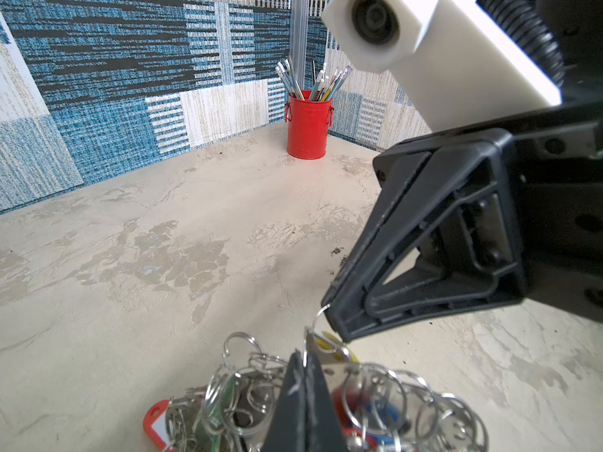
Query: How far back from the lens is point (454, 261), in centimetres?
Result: 11.1 cm
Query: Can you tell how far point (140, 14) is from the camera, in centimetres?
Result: 41.7 cm
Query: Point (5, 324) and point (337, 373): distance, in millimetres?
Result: 318 mm
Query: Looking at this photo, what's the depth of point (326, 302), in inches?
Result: 3.9 in
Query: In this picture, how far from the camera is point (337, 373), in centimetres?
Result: 16.9 cm
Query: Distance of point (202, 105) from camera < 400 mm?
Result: No
